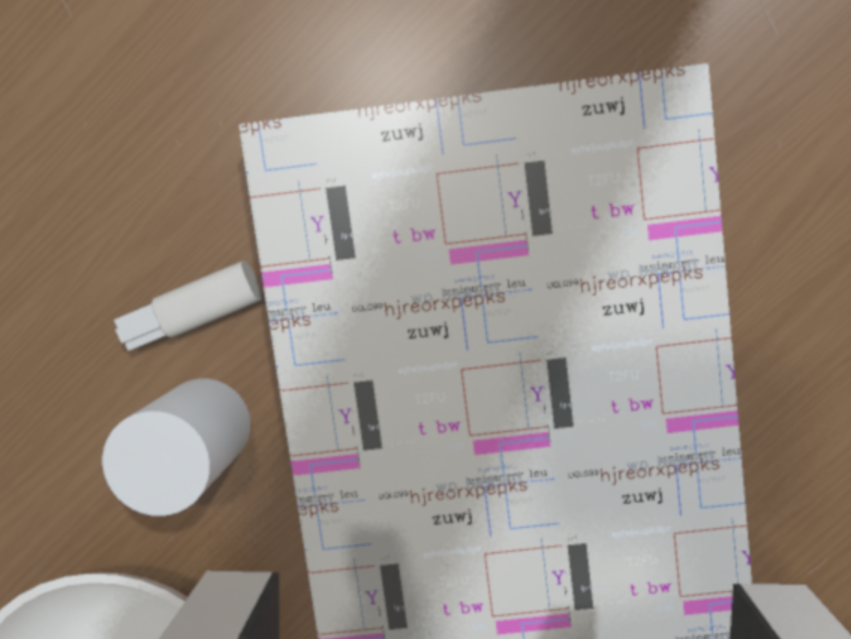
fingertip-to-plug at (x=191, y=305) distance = 166 mm
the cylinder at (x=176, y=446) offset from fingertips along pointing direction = 88 mm
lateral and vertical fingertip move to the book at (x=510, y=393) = 7 mm right, 20 mm up
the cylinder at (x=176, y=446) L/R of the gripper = left
